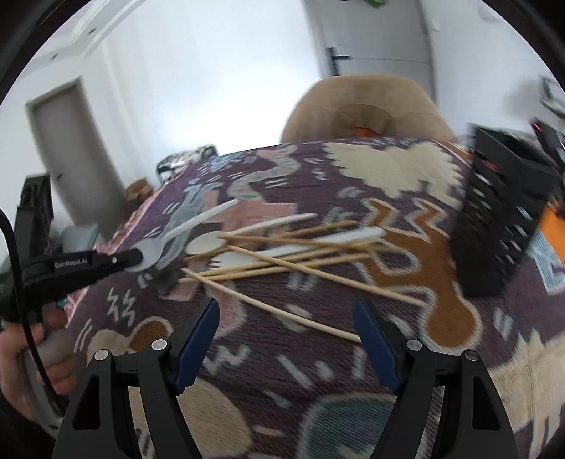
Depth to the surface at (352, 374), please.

The camera is 11.4 centimeters from the surface at (352, 374).

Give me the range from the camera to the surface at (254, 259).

It's roughly 21.1 centimeters from the lens.

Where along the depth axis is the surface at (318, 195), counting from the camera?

I'd say 28.8 centimeters.

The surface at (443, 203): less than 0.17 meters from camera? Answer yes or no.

no

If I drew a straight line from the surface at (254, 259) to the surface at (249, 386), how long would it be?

About 11.9 centimeters, straight-line.

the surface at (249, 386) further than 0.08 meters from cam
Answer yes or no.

yes

